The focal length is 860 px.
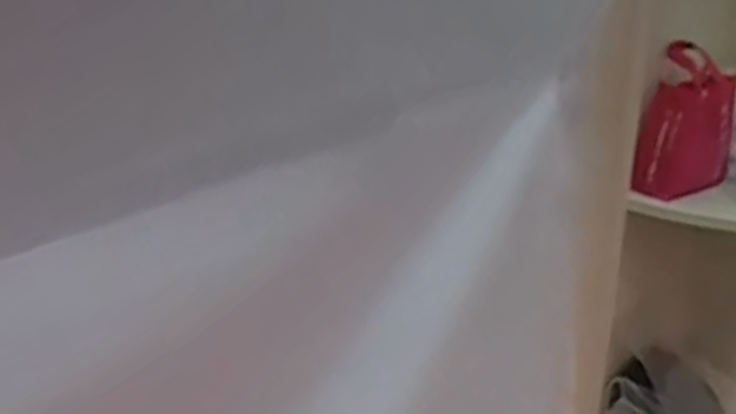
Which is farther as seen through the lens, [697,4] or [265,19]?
[697,4]

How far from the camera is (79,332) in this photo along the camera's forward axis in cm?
34.3

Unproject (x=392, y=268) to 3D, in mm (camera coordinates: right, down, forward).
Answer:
(14, 34, 483)

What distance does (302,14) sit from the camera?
1.366 feet

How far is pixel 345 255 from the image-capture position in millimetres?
460

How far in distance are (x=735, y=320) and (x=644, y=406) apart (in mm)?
322

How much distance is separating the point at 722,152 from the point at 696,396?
1.674 ft

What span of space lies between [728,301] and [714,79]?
601mm

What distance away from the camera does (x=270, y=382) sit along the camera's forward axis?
1.446 ft

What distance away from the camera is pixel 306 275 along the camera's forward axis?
442 mm

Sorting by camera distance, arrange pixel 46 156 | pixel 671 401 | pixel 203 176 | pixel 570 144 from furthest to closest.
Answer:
pixel 671 401, pixel 570 144, pixel 203 176, pixel 46 156

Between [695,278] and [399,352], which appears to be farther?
[695,278]

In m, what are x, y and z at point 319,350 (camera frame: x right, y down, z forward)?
(-0.026, 0.077, 0.461)

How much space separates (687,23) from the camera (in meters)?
1.93

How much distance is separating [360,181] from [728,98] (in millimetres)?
1502

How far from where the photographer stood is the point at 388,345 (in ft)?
1.60

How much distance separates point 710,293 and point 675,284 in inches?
3.19

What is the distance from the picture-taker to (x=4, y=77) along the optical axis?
0.23 meters

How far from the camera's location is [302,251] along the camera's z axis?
0.44 metres

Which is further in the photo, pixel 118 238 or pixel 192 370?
pixel 192 370

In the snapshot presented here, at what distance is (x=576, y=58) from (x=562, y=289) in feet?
0.54

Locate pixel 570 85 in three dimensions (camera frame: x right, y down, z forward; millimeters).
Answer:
(136, -82, 583)

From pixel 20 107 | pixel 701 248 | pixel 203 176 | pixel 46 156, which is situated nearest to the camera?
pixel 20 107
